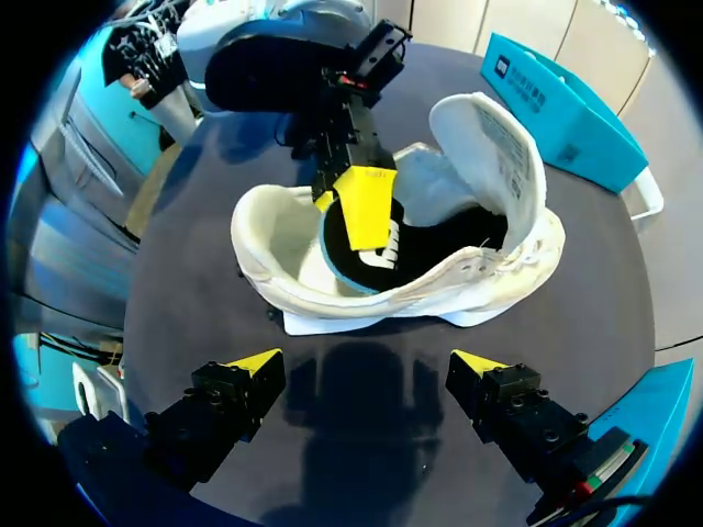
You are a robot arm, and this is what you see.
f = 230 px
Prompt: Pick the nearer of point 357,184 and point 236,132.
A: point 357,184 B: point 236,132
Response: A

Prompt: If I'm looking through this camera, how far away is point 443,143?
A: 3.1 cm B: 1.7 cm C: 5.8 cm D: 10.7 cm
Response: D

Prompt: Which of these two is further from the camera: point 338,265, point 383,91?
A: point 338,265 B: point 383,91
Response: B

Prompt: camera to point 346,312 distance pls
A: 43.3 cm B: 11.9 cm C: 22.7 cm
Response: B

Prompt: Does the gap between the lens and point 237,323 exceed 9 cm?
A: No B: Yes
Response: B

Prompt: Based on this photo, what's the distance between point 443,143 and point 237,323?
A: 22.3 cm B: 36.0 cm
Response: A

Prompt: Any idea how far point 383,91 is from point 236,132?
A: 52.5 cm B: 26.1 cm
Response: B

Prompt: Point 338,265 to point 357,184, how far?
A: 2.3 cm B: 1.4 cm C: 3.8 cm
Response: C

